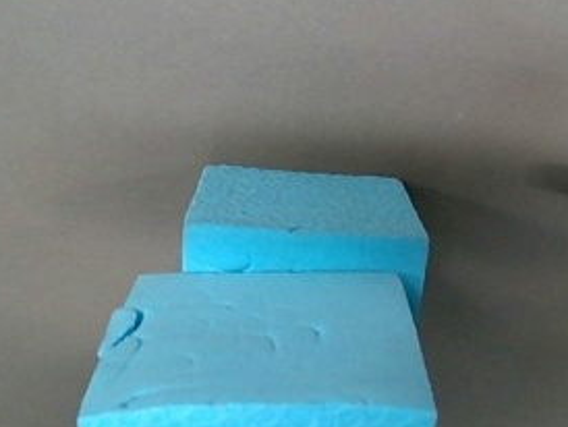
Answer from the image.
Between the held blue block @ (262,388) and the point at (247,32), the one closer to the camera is the held blue block @ (262,388).
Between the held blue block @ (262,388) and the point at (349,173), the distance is 0.124 m.
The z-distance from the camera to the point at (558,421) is 0.269 m.
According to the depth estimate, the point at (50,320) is 0.258 m from the camera.
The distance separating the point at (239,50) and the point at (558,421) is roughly 0.162 m.
